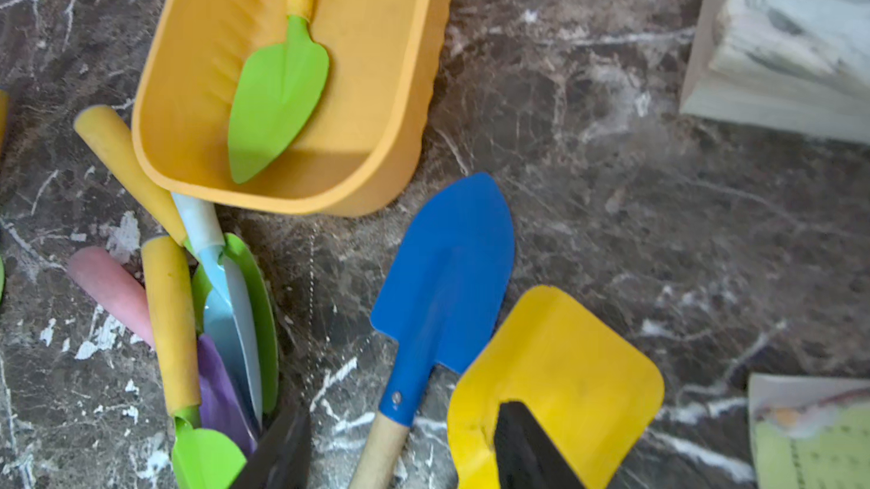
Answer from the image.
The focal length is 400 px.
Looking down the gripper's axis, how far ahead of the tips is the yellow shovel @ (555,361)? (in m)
0.064m

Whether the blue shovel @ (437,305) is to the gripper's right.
Yes

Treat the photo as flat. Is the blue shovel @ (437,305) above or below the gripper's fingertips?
Above

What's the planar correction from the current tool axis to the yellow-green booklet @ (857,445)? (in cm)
17.1cm right, 5.2cm down

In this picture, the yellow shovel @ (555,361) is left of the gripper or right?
Right

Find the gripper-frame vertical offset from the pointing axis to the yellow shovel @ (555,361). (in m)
0.047m down

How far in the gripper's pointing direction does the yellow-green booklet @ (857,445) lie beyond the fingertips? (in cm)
3.3cm

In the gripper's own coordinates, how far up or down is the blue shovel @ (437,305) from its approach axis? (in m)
0.047m down

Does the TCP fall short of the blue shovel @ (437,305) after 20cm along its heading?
No

